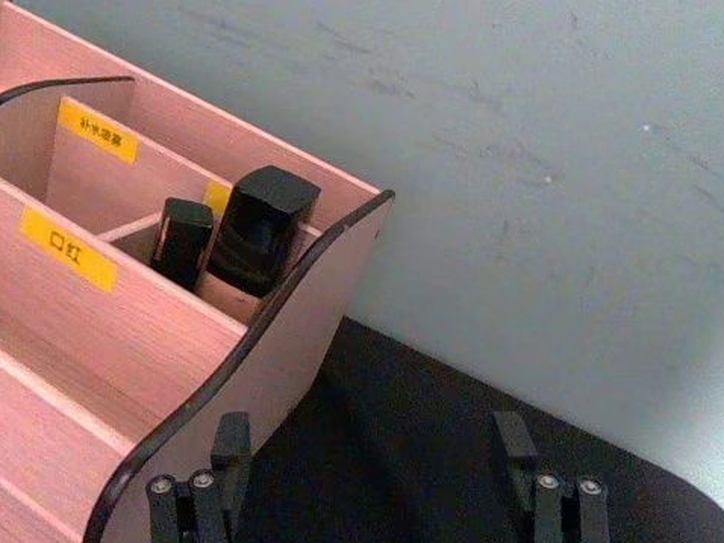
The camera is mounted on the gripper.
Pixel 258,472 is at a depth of 29.5 cm.
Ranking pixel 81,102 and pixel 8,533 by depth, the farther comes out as pixel 81,102.
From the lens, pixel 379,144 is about 40.0 cm away.
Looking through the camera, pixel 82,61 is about 34.0 cm away.
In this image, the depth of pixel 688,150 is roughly 35.5 cm.
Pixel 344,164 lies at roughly 41.2 cm from the camera.
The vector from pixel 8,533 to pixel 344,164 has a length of 28.4 cm.
